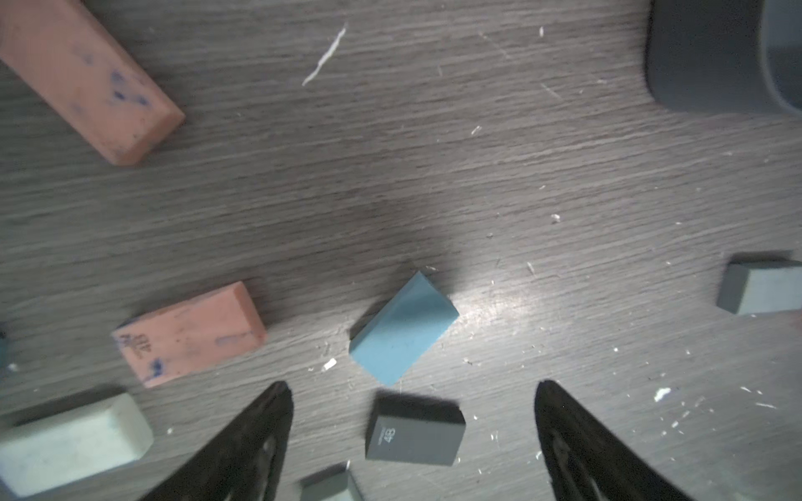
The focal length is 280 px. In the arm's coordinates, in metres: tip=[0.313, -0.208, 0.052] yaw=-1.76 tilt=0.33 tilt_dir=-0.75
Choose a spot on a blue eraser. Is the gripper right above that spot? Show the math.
Blue eraser: pixel (403, 330)
Going straight down, the gripper lands at: (397, 354)
Error right in the picture ≈ 0.003 m
Error up in the picture ≈ 0.011 m
Picture right, in the arm's axes = (cos(yaw), sin(yaw)) = (cos(-1.76), sin(-1.76)) = (-0.188, -0.982)
Picture up, in the arm's axes = (-sin(yaw), cos(yaw)) = (0.982, -0.188)
Move = error right × picture right + error up × picture up = 0.003 × (-0.188, -0.982) + 0.011 × (0.982, -0.188) = (0.010, -0.005) m
Goal = tip + move = (0.313, -0.208) + (0.010, -0.005) = (0.323, -0.213) m
Length of the move = √(0.010² + (-0.005)²) = 0.011 m
Lined up (within 0.02 m)? 0.011 < 0.02, so yes
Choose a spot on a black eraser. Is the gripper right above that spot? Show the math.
Black eraser: pixel (414, 433)
Going straight down, the gripper lands at: (397, 354)
Error right in the picture ≈ 0.008 m
Error up in the picture ≈ -0.040 m
Picture right, in the arm's axes = (cos(yaw), sin(yaw)) = (cos(-1.76), sin(-1.76)) = (-0.188, -0.982)
Picture up, in the arm's axes = (-sin(yaw), cos(yaw)) = (0.982, -0.188)
Move = error right × picture right + error up × picture up = 0.008 × (-0.188, -0.982) + (-0.040) × (0.982, -0.188) = (-0.041, 0.000) m
Goal = tip + move = (0.313, -0.208) + (-0.041, 0.000) = (0.272, -0.208) m
Length of the move = √((-0.041)² + 0.000²) = 0.041 m
Lined up (within 0.02 m)? 0.041 ≥ 0.02, so no
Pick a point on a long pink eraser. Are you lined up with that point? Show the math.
Long pink eraser: pixel (87, 78)
Going straight down, the gripper lands at: (397, 354)
Error right in the picture ≈ -0.093 m
Error up in the picture ≈ 0.097 m
Picture right, in the arm's axes = (cos(yaw), sin(yaw)) = (cos(-1.76), sin(-1.76)) = (-0.188, -0.982)
Picture up, in the arm's axes = (-sin(yaw), cos(yaw)) = (0.982, -0.188)
Move = error right × picture right + error up × picture up = -0.093 × (-0.188, -0.982) + 0.097 × (0.982, -0.188) = (0.113, 0.073) m
Goal = tip + move = (0.313, -0.208) + (0.113, 0.073) = (0.426, -0.135) m
Length of the move = √(0.113² + 0.073²) = 0.135 m
Lined up (within 0.02 m)? 0.135 ≥ 0.02, so no
